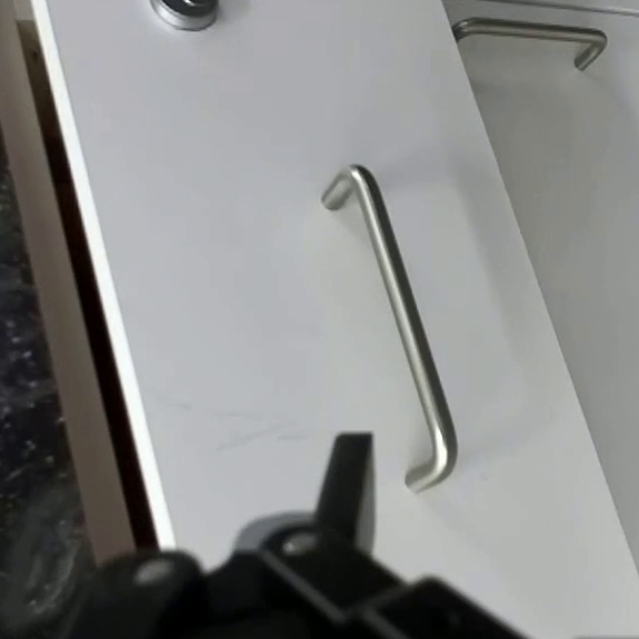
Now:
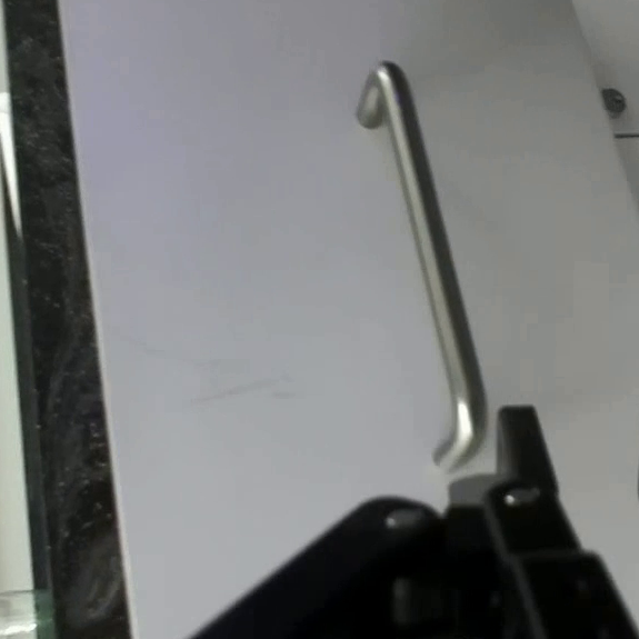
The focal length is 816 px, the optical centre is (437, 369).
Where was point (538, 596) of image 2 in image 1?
on the gripper
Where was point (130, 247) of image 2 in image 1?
[79, 47]
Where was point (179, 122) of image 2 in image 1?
out of view
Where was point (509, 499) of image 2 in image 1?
on the gripper
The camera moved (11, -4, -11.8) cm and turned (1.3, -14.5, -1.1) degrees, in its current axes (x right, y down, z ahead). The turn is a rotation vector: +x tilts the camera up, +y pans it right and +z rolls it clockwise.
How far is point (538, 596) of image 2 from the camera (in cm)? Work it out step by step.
Same point in image 1: it moves with the camera, so can't triangulate
Depth ≈ 9.6 cm
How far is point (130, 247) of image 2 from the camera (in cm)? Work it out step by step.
Same point in image 1: (79, 47)
Lens distortion: small
Without the rotation = (79, 47) rotated by (-1.3, 14.5, 1.1) degrees = (312, 86)
Shift in x = 312 − 130 = 182 px
Pixels from centre = 312 − 437 = -125 px
Depth = (focal length × move right − pixels from centre × move ahead) / shift = (816 × 11 − (-125) × (-11.8)) / 182 = (8976 − 1475) / 182 = 7501 / 182 = 41.2 cm
